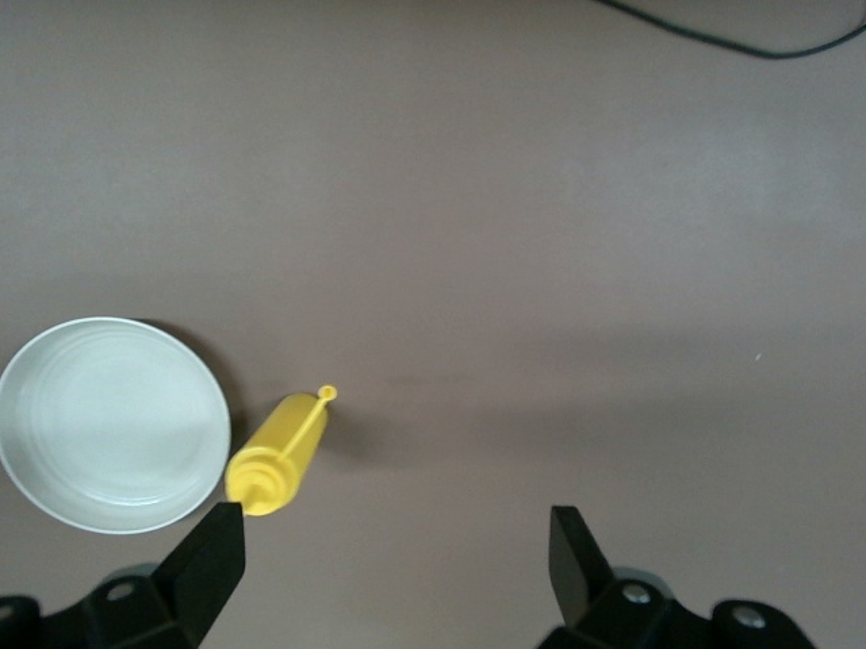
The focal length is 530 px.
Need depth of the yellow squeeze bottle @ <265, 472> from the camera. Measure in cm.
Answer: 33.8 cm
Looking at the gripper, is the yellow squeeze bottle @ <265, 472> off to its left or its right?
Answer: Left
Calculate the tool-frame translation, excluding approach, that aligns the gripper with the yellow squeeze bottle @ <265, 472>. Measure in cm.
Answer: Left by 9.8 cm / down by 5.5 cm
